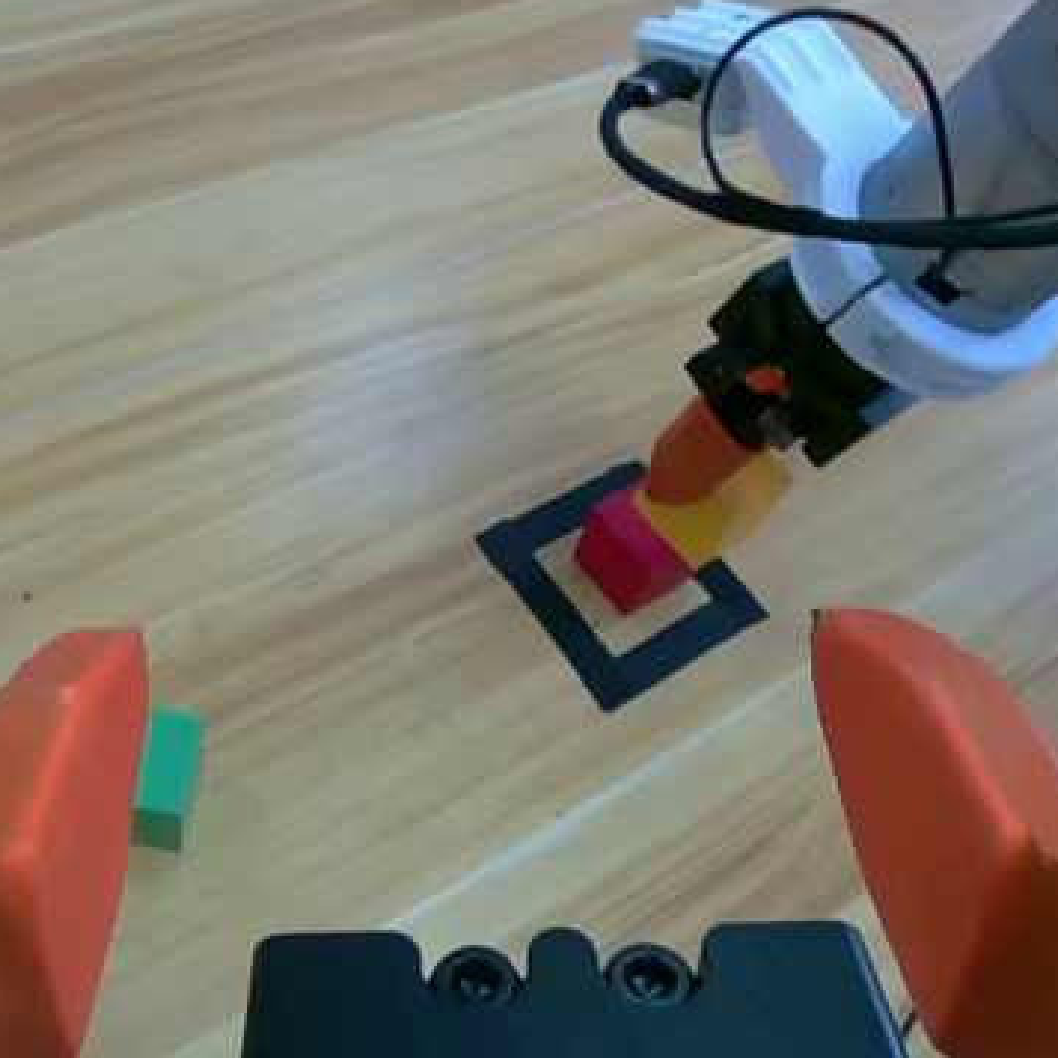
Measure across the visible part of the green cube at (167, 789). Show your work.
Actual span ~ 5.0 cm
Edge pixels: (158, 844), (180, 712)
Apparent span = sqrt((180 - 158)**2 + (844 - 712)**2) = 134 px
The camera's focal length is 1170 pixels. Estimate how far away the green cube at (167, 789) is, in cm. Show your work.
Depth = focal length * actual span / apparent span = 1170 * 5.0 / 134 = 43.7 cm
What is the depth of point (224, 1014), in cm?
42.1
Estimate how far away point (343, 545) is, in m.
0.531
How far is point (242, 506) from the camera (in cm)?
53.3
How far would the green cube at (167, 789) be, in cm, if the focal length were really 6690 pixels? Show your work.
Depth = focal length * actual span / apparent span = 6690 * 5.0 / 134 = 249.6 cm
